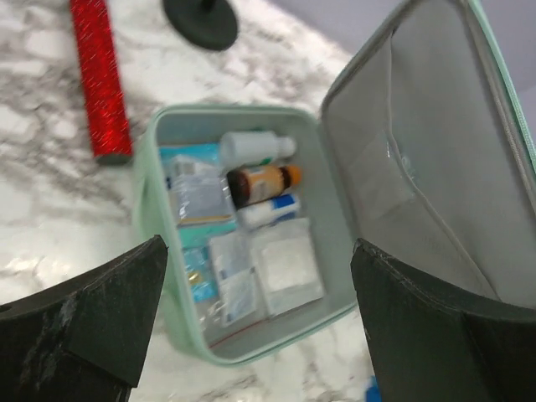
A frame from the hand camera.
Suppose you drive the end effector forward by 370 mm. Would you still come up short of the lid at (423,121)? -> No.
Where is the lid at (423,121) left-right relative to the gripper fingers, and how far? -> Right 5.6 in.
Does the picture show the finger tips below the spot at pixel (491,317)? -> No.
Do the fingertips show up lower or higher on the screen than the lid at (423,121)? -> Lower.
